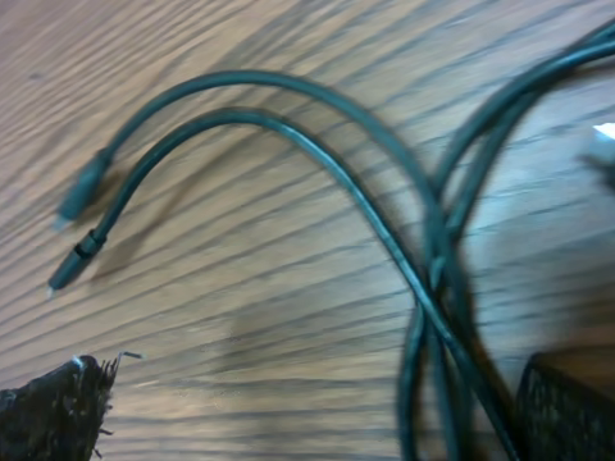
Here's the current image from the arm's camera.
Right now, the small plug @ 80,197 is 4.8 inches from the gripper tips.
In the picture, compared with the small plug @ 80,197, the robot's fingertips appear lower.
